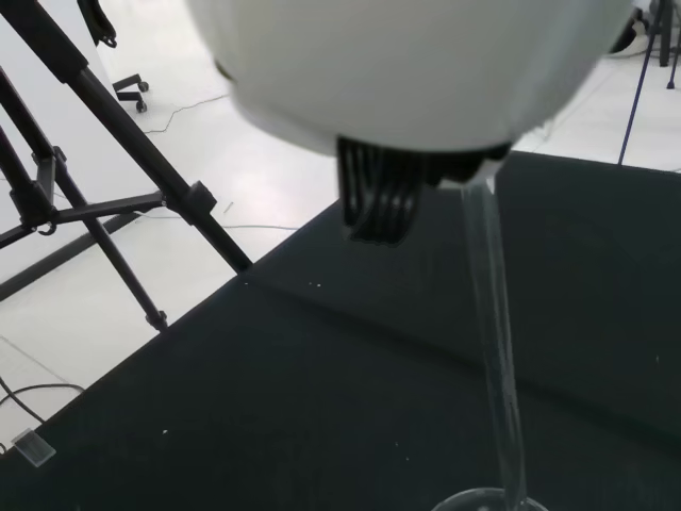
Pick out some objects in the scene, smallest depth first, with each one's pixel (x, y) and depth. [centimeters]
clear plastic piece: [28, 443], 52.5 cm
black tripod: [52, 199], 74.3 cm

